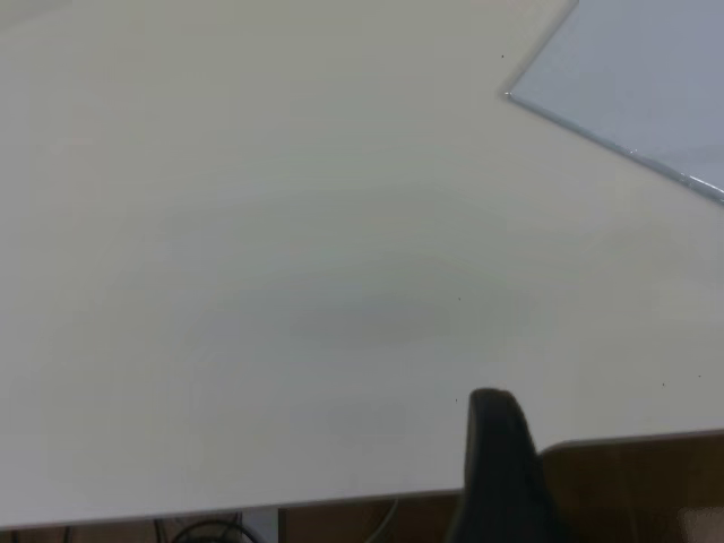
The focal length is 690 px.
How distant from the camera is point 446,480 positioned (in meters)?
0.45

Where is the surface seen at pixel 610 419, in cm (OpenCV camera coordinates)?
(16.0, 9.3, 46.6)

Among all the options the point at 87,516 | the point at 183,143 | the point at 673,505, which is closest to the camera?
the point at 87,516

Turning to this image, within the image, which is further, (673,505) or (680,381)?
(673,505)

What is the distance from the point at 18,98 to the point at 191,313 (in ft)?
0.86

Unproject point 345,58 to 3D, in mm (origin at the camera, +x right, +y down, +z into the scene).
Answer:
(-21, -194, 608)

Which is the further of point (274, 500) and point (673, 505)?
point (673, 505)

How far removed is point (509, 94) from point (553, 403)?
266mm

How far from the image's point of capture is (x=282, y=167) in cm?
55.8

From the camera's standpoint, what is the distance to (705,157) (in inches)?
21.80

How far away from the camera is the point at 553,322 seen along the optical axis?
1.627 ft

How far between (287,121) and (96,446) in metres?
0.29

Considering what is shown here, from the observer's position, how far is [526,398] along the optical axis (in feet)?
1.55

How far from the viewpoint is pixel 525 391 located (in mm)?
474

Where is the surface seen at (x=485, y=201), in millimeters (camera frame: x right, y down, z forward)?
(91, -61, 541)

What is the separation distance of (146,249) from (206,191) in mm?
65

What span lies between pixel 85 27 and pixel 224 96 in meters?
0.15

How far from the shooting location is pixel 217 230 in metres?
0.53

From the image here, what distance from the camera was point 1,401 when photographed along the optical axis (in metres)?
0.48

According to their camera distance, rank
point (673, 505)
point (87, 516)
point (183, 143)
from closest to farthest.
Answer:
point (87, 516), point (183, 143), point (673, 505)

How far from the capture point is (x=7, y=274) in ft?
1.71

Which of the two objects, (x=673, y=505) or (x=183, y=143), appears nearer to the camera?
(x=183, y=143)

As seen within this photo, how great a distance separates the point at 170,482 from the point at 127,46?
0.39 metres
